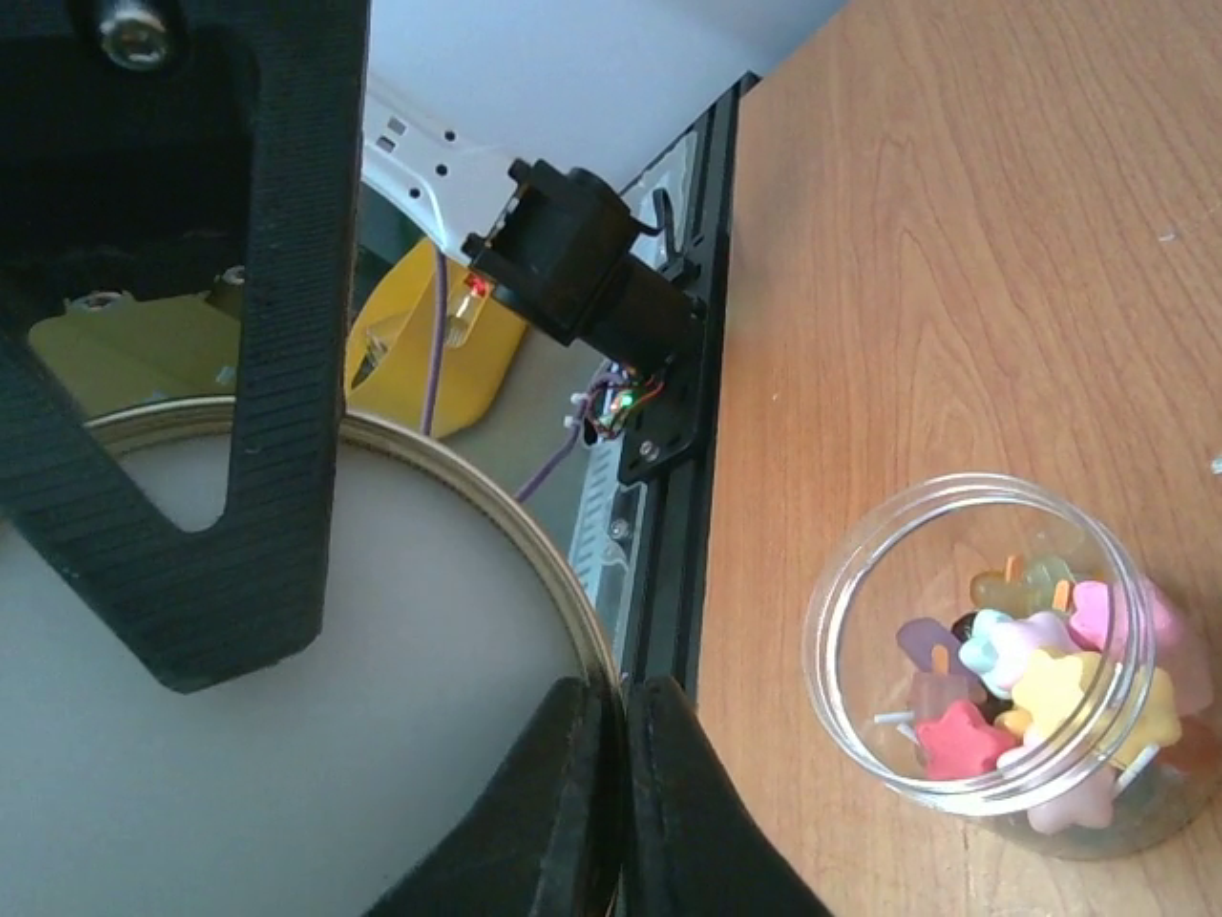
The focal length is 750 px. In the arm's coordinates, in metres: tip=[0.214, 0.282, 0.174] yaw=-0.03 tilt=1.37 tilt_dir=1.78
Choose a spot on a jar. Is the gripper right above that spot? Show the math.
Jar: pixel (1089, 774)
Where the gripper would land: (620, 722)
Error right in the image ≈ 0.015 m
Error up in the image ≈ 0.021 m, ignoring height (the point only appears below the landing spot because of the viewpoint)
Image right, in the arm's axes = (cos(yaw), sin(yaw)) = (cos(-0.03), sin(-0.03)) = (1.000, -0.030)
Image up, in the arm's axes = (-sin(yaw), cos(yaw)) = (0.030, 1.000)
Move = error right · image right + error up · image up = 0.015 · (1.000, -0.030) + 0.021 · (0.030, 1.000) = (0.016, 0.021) m
New position = tip + move = (0.214, 0.282) + (0.016, 0.021) = (0.230, 0.303) m
Distance to move = √(0.016² + 0.021²) = 0.026 m
Lined up (within 0.02 m)? 0.026 ≥ 0.02, so no
